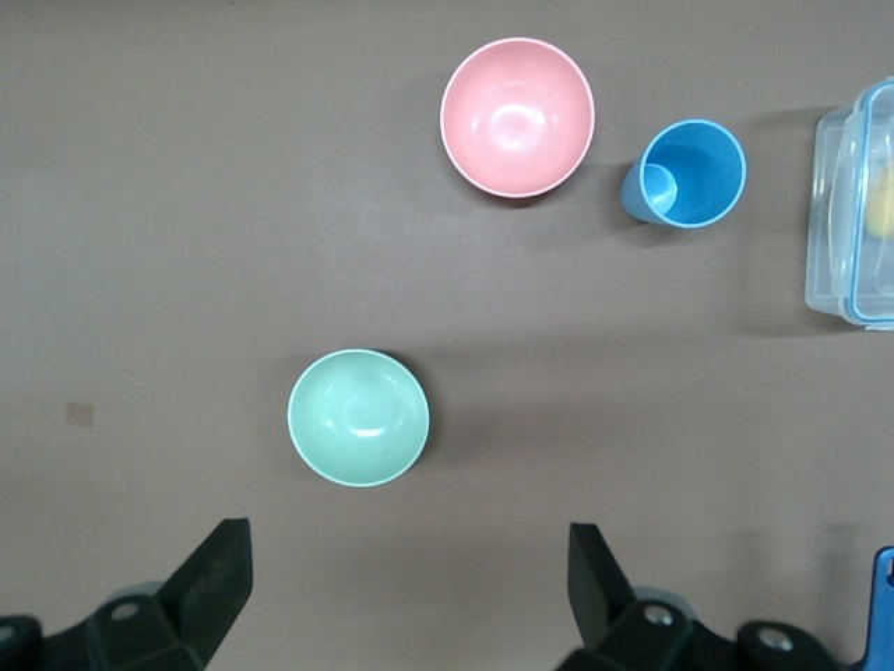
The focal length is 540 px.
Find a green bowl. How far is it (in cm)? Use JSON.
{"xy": [358, 408], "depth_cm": 56.4}
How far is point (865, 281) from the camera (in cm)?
50.4
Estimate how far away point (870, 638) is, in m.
0.47
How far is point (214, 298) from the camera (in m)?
0.56
